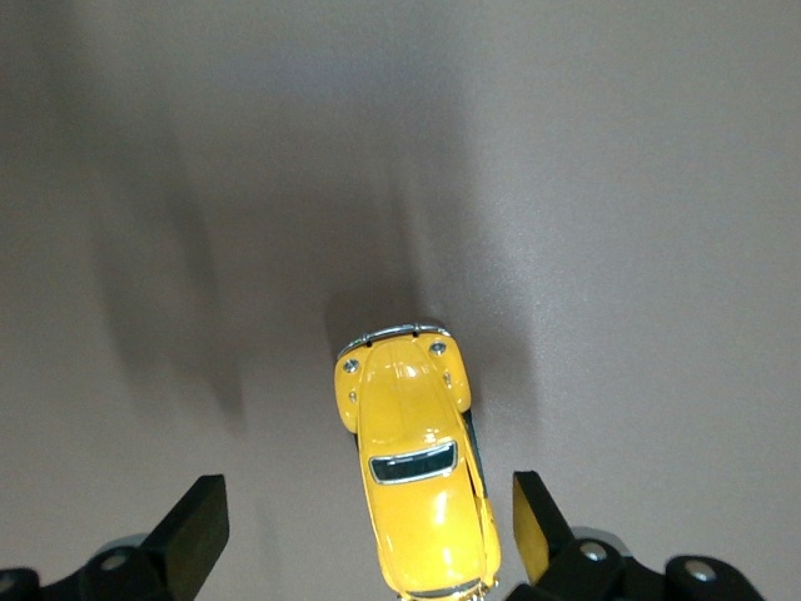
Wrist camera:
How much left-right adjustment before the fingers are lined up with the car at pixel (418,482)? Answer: Approximately 1.5 cm right.
